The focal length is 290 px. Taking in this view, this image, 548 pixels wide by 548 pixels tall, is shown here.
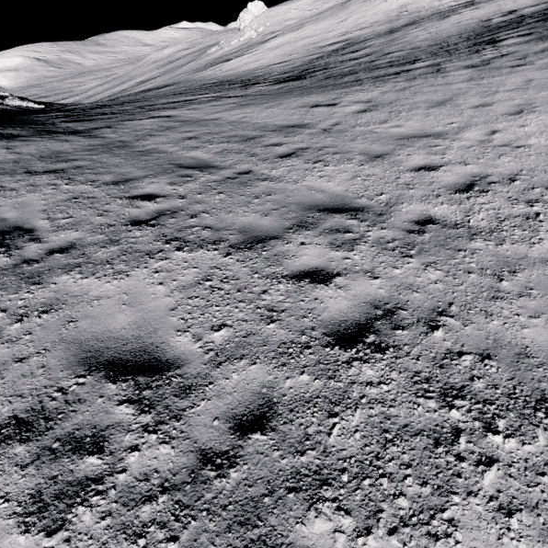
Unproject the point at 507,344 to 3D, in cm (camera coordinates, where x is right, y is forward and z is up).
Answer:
(234, 298, -71)

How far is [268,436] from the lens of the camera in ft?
7.90

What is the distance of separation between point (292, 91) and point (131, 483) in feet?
54.7

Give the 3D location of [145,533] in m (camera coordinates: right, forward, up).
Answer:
(-0.87, 1.96, -1.76)

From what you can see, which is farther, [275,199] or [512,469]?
[275,199]

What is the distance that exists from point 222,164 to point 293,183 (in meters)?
2.36

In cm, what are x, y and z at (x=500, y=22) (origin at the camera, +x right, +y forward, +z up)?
(1310, 1739, 1455)

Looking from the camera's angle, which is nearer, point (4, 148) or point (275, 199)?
point (275, 199)

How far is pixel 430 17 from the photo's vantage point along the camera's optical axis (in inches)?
1000

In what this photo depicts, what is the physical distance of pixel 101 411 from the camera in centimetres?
261

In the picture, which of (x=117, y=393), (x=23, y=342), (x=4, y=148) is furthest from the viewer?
(x=4, y=148)

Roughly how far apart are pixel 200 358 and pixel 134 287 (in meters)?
1.52

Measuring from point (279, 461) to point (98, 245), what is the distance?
418 cm

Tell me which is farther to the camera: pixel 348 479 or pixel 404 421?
pixel 404 421

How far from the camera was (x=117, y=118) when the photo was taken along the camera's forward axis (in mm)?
14202

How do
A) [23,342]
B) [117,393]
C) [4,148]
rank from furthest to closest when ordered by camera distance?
[4,148] → [23,342] → [117,393]

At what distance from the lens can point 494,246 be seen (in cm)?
425

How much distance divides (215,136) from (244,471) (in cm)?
973

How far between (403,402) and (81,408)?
2.88 meters

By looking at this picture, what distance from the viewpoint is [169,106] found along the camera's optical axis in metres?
16.0

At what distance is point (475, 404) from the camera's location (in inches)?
99.8

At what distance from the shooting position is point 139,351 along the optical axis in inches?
121

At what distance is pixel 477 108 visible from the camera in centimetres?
818
